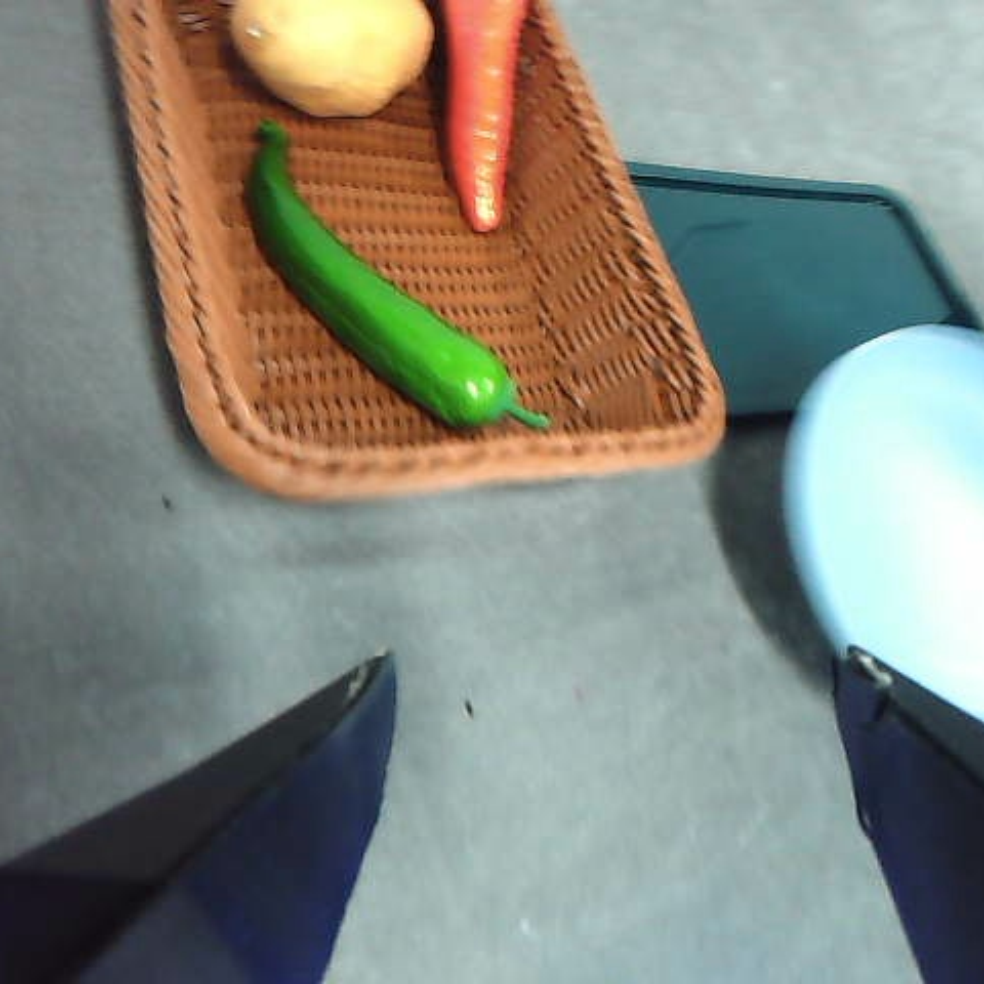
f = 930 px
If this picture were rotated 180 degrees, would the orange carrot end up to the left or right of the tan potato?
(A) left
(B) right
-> (A) left
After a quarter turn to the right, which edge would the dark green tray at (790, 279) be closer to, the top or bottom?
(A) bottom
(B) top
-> (A) bottom
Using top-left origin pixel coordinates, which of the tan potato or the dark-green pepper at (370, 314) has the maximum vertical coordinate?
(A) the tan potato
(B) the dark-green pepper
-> (B) the dark-green pepper
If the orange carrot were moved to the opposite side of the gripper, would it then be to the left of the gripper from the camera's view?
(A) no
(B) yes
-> (A) no
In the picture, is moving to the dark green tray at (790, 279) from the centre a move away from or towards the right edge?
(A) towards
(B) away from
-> (A) towards
